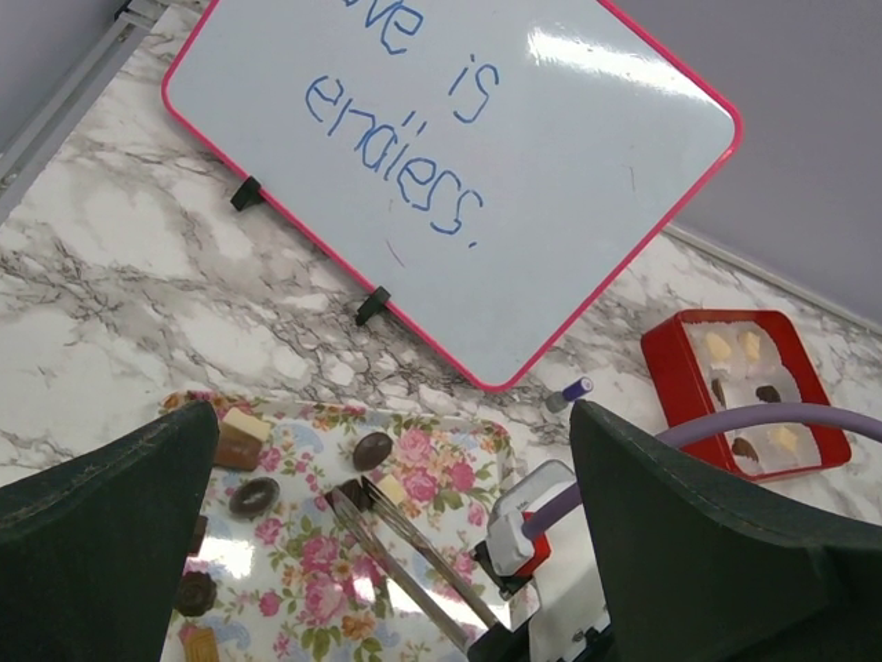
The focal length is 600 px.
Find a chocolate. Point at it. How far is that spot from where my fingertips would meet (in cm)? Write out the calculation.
Where the fingertips would meet: pixel (391, 414), depth ≈ 14.9 cm
Chocolate: pixel (372, 451), depth ≈ 47.3 cm
Forward = object depth - fingertip depth = 47.3 - 14.9 = 32.4 cm
Right of the fingertips ≈ -3.0 cm
Down from the fingertips ≈ 7.1 cm
Straight-line distance = √(forward² + right² + down²) = √(32.4² + (-3.0)² + 7.1²) = 33.3 cm
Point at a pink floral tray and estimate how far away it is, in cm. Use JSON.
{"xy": [306, 606], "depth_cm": 42.4}
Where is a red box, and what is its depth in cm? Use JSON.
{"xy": [684, 396], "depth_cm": 61.1}
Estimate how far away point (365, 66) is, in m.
0.501
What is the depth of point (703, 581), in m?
0.081
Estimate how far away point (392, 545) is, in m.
0.464
